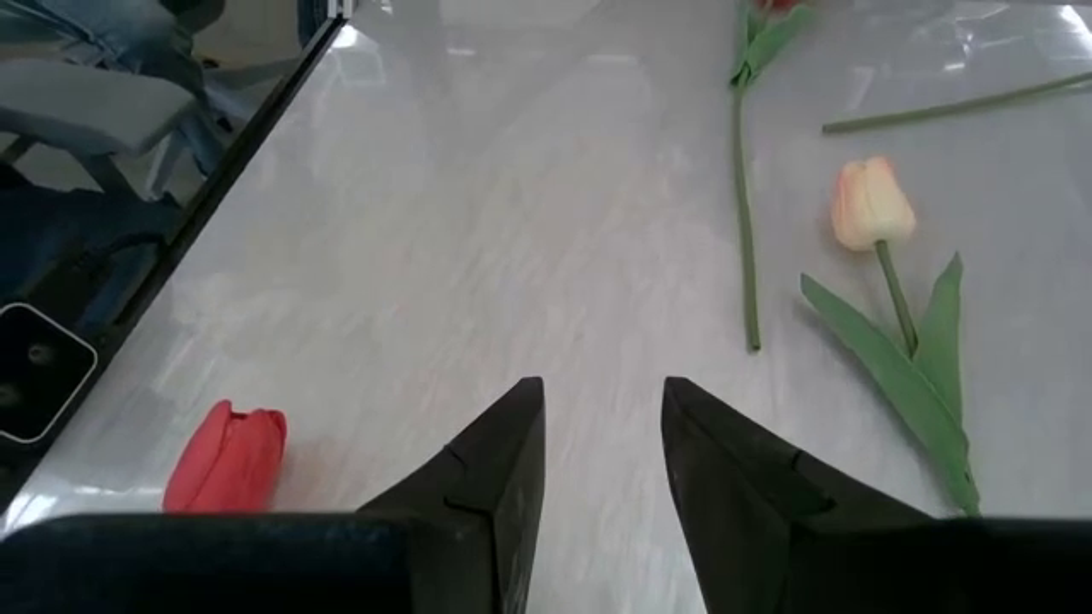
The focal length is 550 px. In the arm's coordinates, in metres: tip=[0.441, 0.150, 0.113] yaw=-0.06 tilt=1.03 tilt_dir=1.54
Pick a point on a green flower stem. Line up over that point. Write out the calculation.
Green flower stem: pixel (992, 101)
Where the gripper would land: (601, 549)
Gap right in the picture ~ 0.247 m
Gap up in the picture ~ 0.248 m
Picture right, in the arm's axes = (cos(yaw), sin(yaw)) = (cos(-0.06), sin(-0.06)) = (0.998, -0.060)
Picture up, in the arm's axes = (-sin(yaw), cos(yaw)) = (0.060, 0.998)
Move = gap right * picture right + gap up * picture up = 0.247 * (0.998, -0.060) + 0.248 * (0.060, 0.998) = (0.261, 0.233) m
Goal = tip + move = (0.441, 0.150) + (0.261, 0.233) = (0.702, 0.383) m
Distance to move = sqrt(0.261**2 + 0.233**2) = 0.350 m
Lined up to begin with (within 0.02 m)? 0.350 >= 0.02, so no
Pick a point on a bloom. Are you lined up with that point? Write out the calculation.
Bloom: pixel (874, 219)
Where the gripper would land: (601, 549)
Gap right in the picture ~ 0.129 m
Gap up in the picture ~ 0.132 m
Picture right, in the arm's axes = (cos(yaw), sin(yaw)) = (cos(-0.06), sin(-0.06)) = (0.998, -0.060)
Picture up, in the arm's axes = (-sin(yaw), cos(yaw)) = (0.060, 0.998)
Move = gap right * picture right + gap up * picture up = 0.129 * (0.998, -0.060) + 0.132 * (0.060, 0.998) = (0.137, 0.124) m
Goal = tip + move = (0.441, 0.150) + (0.137, 0.124) = (0.578, 0.274) m
Distance to move = sqrt(0.137**2 + 0.124**2) = 0.185 m
Lined up (within 0.02 m)? 0.185 >= 0.02, so no
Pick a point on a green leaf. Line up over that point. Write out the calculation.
Green leaf: pixel (915, 399)
Where the gripper would land: (601, 549)
Gap right in the picture ~ 0.126 m
Gap up in the picture ~ 0.052 m
Picture right, in the arm's axes = (cos(yaw), sin(yaw)) = (cos(-0.06), sin(-0.06)) = (0.998, -0.060)
Picture up, in the arm's axes = (-sin(yaw), cos(yaw)) = (0.060, 0.998)
Move = gap right * picture right + gap up * picture up = 0.126 * (0.998, -0.060) + 0.052 * (0.060, 0.998) = (0.129, 0.044) m
Goal = tip + move = (0.441, 0.150) + (0.129, 0.044) = (0.570, 0.194) m
Distance to move = sqrt(0.129**2 + 0.044**2) = 0.136 m
Lined up to begin with (within 0.02 m)? 0.136 >= 0.02, so no
